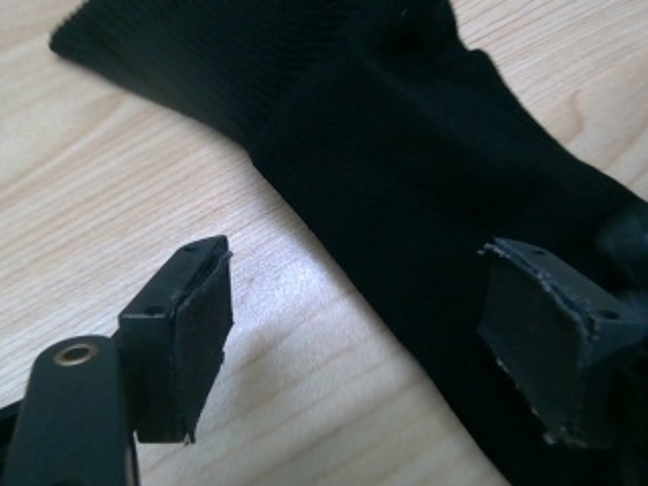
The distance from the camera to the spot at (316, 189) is 12.3cm.
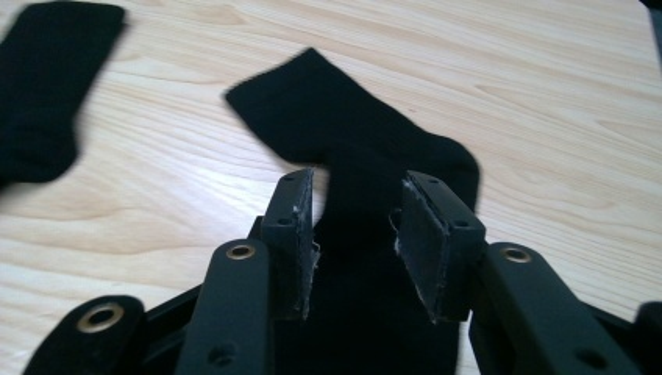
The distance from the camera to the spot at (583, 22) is 26.6cm.
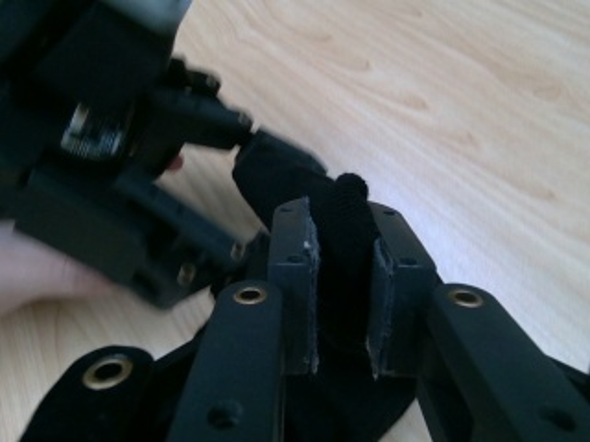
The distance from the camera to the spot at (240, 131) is 17.4cm.
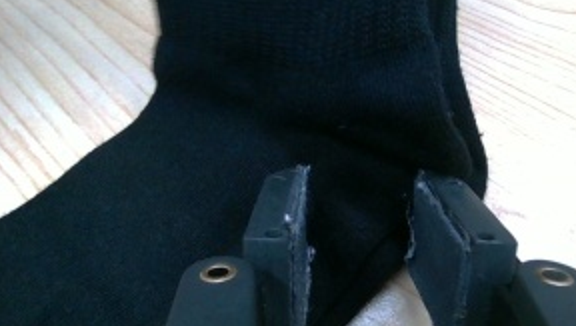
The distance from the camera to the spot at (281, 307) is 7.0cm.
